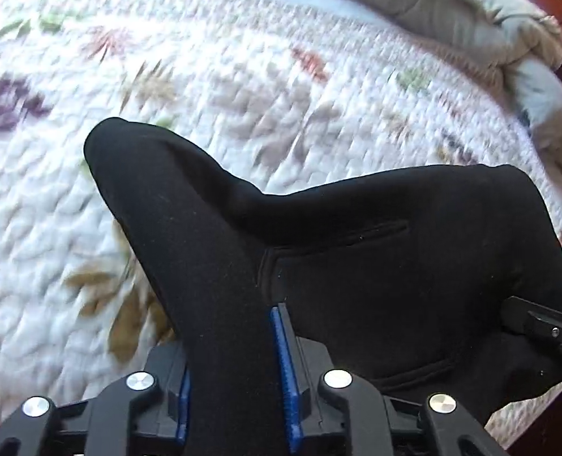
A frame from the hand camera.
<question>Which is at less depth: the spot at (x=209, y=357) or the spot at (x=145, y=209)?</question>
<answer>spot at (x=209, y=357)</answer>
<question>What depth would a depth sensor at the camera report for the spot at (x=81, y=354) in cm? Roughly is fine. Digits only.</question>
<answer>18</answer>
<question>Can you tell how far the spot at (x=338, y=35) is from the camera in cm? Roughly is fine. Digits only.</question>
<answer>57</answer>
